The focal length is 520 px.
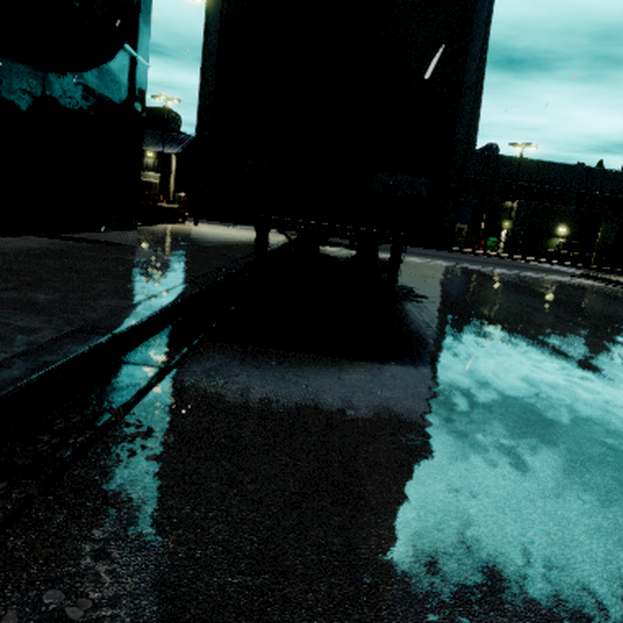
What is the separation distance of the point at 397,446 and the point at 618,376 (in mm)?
4024

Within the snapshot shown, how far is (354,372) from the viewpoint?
4.81m

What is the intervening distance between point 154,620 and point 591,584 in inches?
68.1

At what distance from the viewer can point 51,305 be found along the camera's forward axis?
4.84 m

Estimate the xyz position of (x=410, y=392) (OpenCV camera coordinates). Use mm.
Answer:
(849, 692, 4423)

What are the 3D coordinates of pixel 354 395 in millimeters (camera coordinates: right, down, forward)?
(353, 677, 4171)

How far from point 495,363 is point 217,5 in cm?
462

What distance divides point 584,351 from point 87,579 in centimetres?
703

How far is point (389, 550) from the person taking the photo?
2.23 m

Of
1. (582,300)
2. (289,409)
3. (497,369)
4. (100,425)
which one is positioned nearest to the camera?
(100,425)

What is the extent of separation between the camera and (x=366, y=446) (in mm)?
3240

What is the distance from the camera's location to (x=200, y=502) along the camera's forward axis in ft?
7.97

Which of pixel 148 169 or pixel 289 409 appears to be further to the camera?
pixel 148 169

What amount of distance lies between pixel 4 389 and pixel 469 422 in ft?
9.89

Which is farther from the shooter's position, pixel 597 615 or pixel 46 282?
pixel 46 282

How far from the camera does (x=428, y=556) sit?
2210mm

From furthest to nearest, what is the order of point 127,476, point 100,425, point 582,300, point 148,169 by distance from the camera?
point 148,169 → point 582,300 → point 100,425 → point 127,476

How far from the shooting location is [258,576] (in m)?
1.98

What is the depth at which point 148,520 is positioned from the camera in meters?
2.25

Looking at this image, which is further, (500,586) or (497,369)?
(497,369)

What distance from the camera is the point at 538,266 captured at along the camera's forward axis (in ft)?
120

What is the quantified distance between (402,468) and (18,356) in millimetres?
2406

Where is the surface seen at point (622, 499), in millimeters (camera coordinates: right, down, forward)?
(1777, 1074, 2928)
